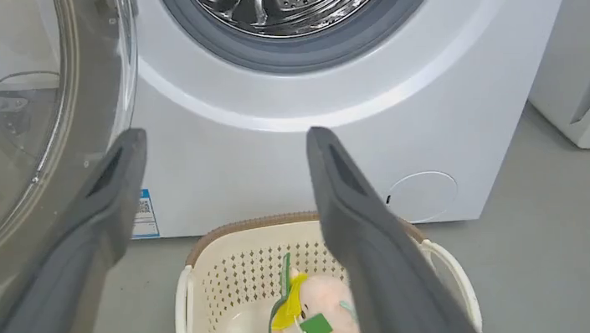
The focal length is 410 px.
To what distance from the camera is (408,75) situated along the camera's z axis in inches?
21.26

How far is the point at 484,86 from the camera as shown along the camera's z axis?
1.796 feet

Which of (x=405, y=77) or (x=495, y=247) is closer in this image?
(x=405, y=77)

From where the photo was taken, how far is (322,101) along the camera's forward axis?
54.9 cm

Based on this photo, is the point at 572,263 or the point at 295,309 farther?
the point at 572,263

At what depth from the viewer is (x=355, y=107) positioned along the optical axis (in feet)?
1.832

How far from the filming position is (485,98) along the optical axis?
1.839 feet

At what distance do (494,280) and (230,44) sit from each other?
0.523 m

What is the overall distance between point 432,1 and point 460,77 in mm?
105

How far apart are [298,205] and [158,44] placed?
1.047ft

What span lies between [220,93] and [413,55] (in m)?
0.248

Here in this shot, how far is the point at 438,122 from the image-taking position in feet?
1.893

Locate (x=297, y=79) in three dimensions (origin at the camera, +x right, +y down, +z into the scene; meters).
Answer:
(0.002, -0.112, 0.525)

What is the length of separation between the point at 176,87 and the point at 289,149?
177 mm

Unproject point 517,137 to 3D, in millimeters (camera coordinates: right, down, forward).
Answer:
(473, -66, 943)

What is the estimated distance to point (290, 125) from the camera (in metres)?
0.557

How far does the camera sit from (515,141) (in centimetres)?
93.5

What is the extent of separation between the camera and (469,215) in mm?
716

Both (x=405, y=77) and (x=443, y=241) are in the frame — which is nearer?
(x=405, y=77)

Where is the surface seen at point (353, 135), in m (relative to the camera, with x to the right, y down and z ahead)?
(0.077, -0.043, 0.571)

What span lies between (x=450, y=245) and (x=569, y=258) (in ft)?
0.583
